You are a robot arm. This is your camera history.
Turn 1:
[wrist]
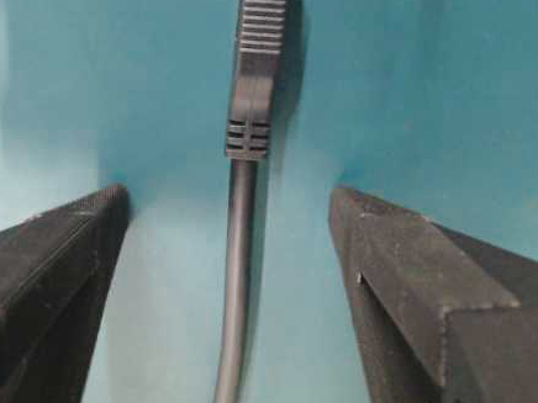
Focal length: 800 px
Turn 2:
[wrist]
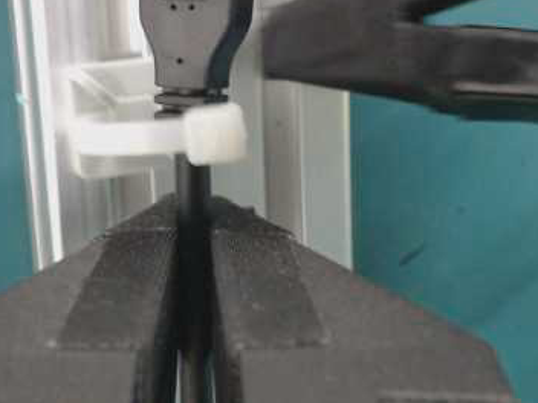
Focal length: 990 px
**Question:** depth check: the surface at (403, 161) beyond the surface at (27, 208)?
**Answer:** Yes.

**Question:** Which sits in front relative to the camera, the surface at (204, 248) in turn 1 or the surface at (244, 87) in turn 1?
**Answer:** The surface at (244, 87) in turn 1 is in front.

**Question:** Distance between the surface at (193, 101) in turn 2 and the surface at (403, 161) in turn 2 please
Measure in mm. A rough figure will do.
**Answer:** 93 millimetres

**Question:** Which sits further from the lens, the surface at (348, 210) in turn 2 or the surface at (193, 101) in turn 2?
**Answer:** The surface at (348, 210) in turn 2 lies farther out.

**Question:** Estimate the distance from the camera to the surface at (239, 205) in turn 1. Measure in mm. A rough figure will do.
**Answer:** Its depth is about 158 millimetres.

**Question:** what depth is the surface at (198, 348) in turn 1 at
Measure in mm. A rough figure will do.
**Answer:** Looks like 180 millimetres.

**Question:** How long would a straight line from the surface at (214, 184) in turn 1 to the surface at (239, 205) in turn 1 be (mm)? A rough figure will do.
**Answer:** My estimate is 7 millimetres.

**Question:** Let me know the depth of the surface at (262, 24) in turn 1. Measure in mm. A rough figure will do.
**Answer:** Roughly 136 millimetres from the viewpoint.

